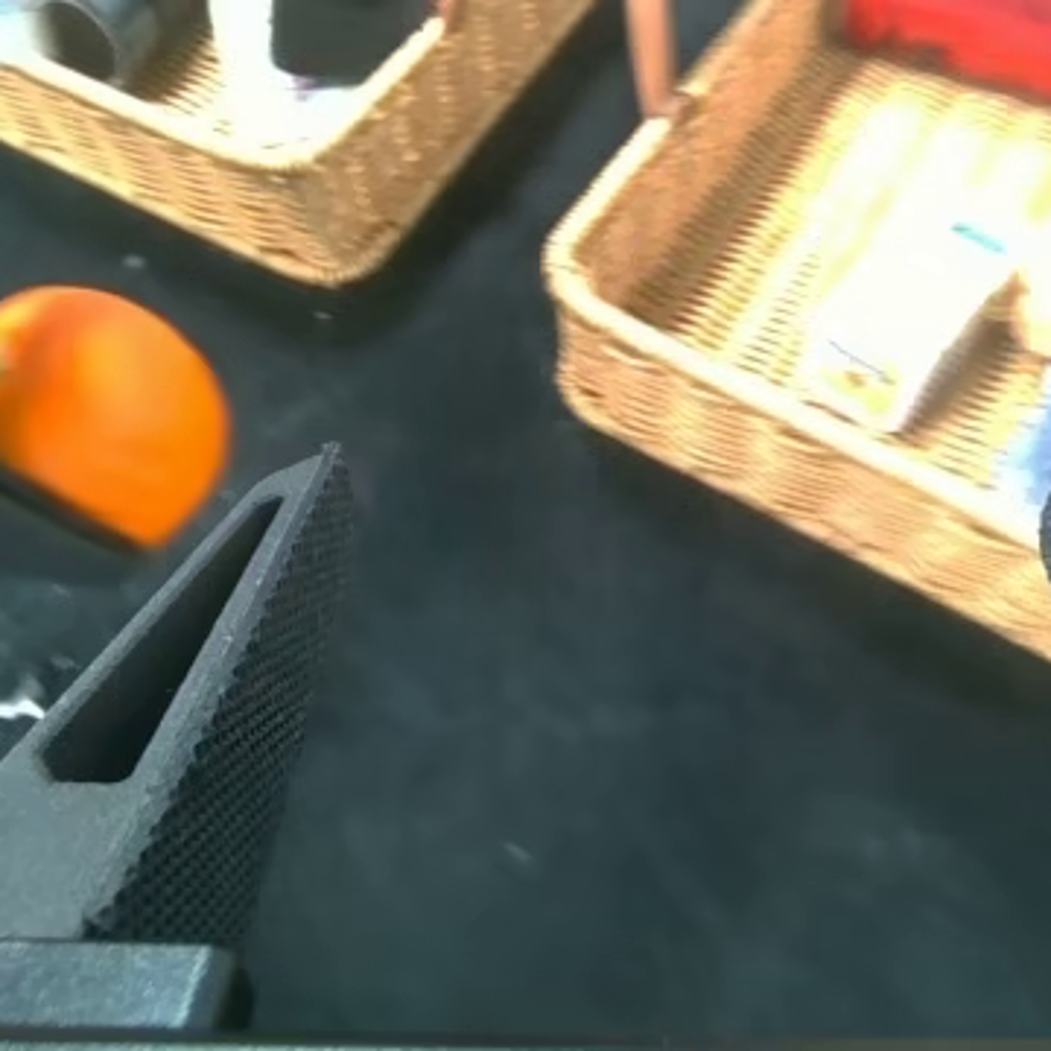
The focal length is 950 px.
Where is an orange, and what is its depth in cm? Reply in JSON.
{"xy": [65, 380], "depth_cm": 23.0}
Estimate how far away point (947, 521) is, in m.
0.29
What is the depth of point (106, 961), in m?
0.06
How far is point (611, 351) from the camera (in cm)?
31.4
